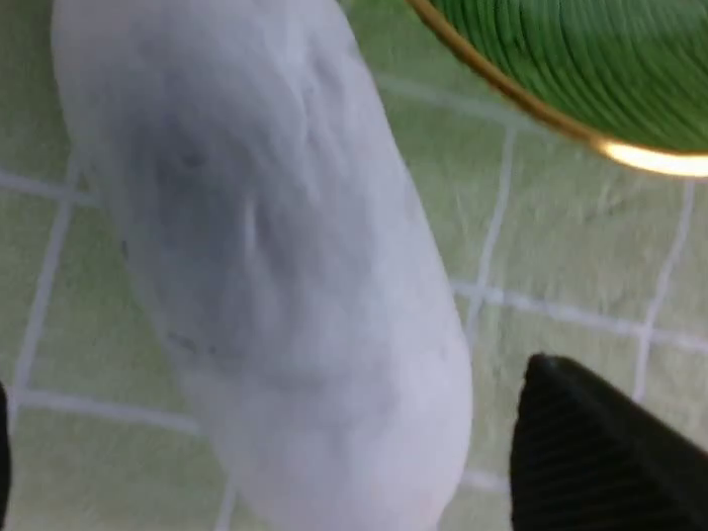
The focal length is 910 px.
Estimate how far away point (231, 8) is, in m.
0.145
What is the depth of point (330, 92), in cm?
14.8
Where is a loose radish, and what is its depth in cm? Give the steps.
Position in the image: (243, 203)
Edge pixels: (132, 285), (406, 166)
Size in the image = sqrt((406 - 132)**2 + (285 - 166)**2) = 299 px
True size ~ 5.1 cm
Depth = focal length * true size / size in the image = 910 * 5.1 / 299 = 15.5 cm
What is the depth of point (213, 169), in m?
0.142
